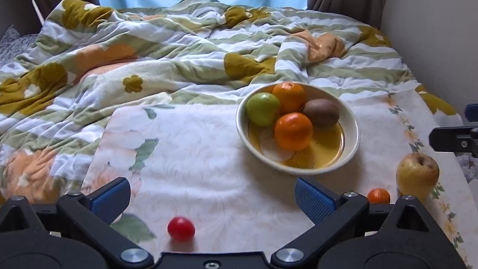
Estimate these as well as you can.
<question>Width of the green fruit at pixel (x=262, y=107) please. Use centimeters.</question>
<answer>5.1 cm.</answer>
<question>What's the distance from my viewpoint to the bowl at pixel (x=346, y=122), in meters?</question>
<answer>0.387 m.</answer>
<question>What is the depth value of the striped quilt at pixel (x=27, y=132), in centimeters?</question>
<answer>68.8 cm.</answer>
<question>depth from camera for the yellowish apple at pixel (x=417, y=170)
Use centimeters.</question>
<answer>27.2 cm.</answer>
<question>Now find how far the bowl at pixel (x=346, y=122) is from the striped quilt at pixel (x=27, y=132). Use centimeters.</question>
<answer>86.1 cm.</answer>
